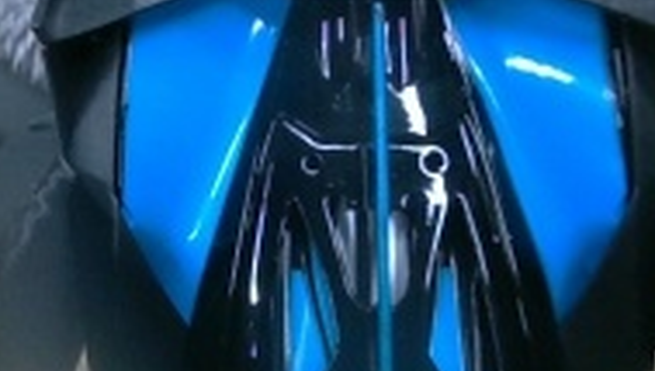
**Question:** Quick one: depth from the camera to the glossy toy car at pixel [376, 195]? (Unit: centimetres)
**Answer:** 7.4 centimetres

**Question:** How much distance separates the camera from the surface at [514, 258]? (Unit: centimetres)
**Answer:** 7.4 centimetres

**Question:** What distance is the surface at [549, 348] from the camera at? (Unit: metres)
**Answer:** 0.074 metres

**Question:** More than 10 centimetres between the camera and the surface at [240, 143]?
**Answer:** no

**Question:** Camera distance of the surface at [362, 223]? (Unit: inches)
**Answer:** 2.9 inches

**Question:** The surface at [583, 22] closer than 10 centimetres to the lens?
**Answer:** yes

